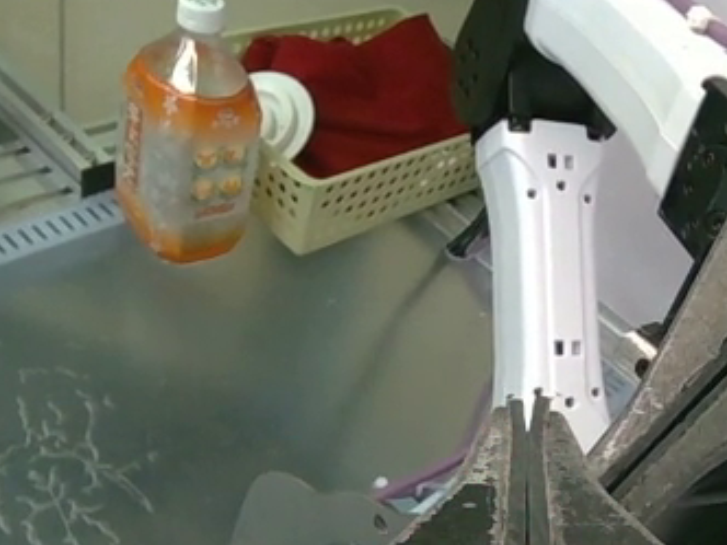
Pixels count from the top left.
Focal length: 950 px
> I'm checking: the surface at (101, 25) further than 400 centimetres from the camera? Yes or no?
no
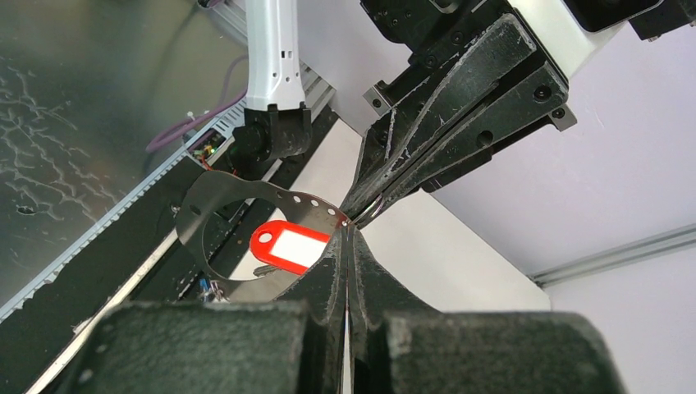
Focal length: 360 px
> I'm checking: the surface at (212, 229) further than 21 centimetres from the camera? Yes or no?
yes
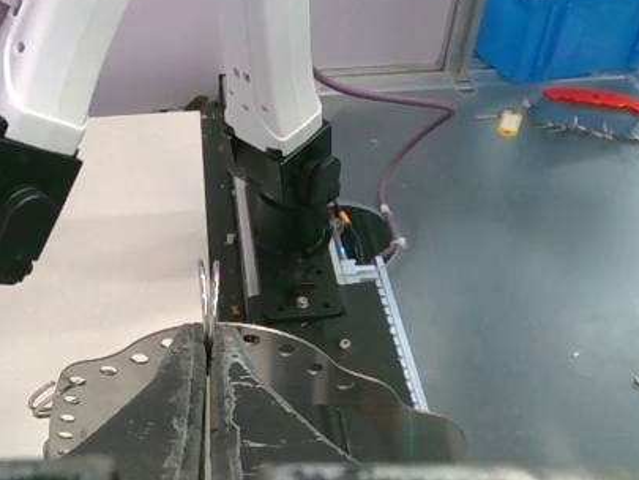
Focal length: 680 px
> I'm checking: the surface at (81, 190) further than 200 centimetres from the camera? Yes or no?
no
